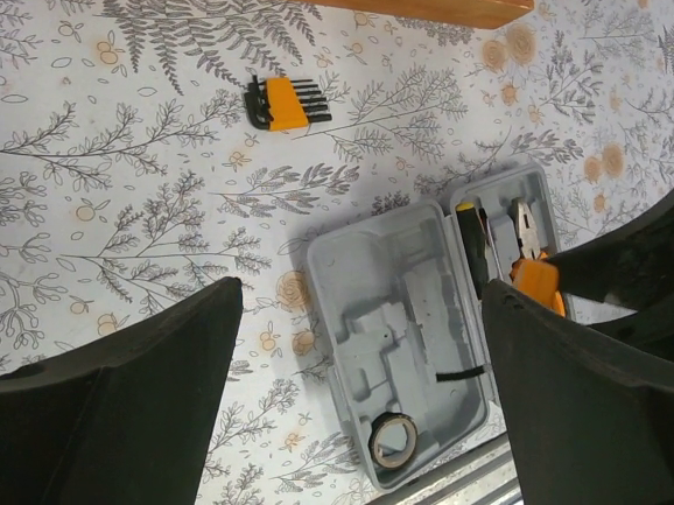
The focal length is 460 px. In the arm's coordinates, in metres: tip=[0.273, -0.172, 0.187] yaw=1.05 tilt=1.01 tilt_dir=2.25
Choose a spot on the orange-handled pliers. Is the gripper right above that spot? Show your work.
Orange-handled pliers: at (533, 280)
Where the gripper would land: (230, 264)
Gap right in the picture ≈ 0.144 m
Gap up in the picture ≈ -0.006 m
Picture right, in the arm's axes = (cos(yaw), sin(yaw)) = (cos(1.05), sin(1.05)) = (0.498, 0.867)
Picture up, in the arm's axes = (-sin(yaw), cos(yaw)) = (-0.867, 0.498)
Move = gap right × picture right + gap up × picture up = 0.144 × (0.498, 0.867) + (-0.006) × (-0.867, 0.498) = (0.077, 0.122) m
New position = tip + move = (0.273, -0.172) + (0.077, 0.122) = (0.350, -0.050) m
Distance to move = √(0.077² + 0.122²) = 0.144 m
Lined up (within 0.02 m)? 0.144 ≥ 0.02, so no
